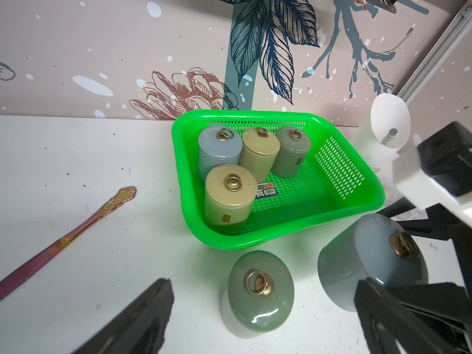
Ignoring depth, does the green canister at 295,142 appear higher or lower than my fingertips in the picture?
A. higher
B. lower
A.
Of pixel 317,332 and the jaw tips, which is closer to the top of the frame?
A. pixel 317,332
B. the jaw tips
B.
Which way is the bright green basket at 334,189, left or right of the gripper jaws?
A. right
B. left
A.
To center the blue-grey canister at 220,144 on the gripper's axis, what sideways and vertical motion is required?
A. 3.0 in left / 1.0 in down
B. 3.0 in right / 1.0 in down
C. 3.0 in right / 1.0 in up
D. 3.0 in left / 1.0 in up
A.
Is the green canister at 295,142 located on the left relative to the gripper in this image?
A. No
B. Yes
A.
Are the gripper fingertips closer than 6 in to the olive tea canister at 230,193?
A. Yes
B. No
B.
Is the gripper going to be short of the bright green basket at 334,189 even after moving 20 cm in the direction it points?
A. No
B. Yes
B.
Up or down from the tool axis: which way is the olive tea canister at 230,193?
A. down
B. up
A.
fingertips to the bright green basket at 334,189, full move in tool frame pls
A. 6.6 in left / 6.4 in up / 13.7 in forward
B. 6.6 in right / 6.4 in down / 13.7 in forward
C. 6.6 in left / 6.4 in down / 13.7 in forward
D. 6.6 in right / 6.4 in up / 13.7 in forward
B.
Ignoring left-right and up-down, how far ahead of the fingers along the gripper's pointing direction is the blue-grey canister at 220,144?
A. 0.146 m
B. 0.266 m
B.
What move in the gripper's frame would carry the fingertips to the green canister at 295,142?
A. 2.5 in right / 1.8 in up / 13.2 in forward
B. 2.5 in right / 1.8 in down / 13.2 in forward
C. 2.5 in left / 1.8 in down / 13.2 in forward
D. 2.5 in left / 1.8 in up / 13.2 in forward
B.
